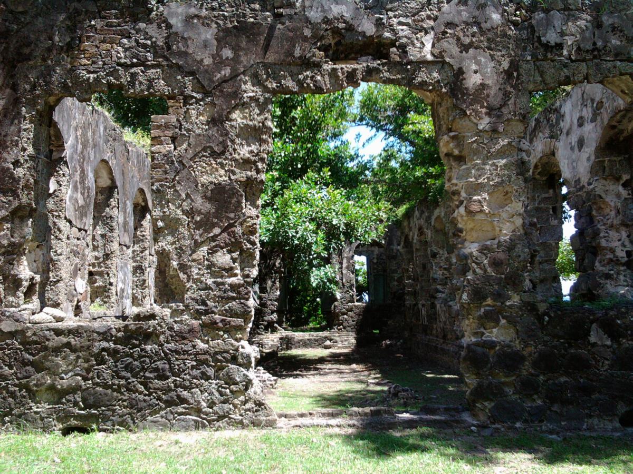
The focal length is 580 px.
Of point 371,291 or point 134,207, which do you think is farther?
point 371,291

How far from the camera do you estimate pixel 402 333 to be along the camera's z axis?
52.0ft

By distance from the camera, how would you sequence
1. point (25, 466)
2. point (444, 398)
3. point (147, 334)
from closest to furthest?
point (25, 466) < point (147, 334) < point (444, 398)

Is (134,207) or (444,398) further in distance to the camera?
(134,207)

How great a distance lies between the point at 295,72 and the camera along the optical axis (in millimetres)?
5891

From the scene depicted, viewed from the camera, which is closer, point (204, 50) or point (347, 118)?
point (204, 50)

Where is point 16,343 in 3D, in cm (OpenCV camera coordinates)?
(-275, 97, 532)

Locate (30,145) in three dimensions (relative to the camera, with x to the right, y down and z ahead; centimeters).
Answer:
(-277, -89, 561)

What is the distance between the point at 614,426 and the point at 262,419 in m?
3.29

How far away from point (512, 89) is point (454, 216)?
4.76 feet

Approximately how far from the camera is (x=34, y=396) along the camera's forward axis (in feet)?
17.3

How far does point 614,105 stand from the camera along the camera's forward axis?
328 inches

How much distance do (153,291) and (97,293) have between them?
9.60 feet

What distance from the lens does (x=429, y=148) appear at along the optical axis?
10.6m

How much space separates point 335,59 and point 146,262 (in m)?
7.72

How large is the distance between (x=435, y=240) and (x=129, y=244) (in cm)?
645

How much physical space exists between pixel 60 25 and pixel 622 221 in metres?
8.12

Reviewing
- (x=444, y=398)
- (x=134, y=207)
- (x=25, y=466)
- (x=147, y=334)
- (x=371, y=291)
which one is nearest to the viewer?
(x=25, y=466)

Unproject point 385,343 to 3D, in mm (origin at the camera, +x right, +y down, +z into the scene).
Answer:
(1865, 2871, 15586)

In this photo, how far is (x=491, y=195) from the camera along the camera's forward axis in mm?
5926

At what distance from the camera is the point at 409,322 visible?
47.7 feet

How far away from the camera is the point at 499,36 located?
611cm

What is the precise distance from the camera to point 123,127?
1708 cm
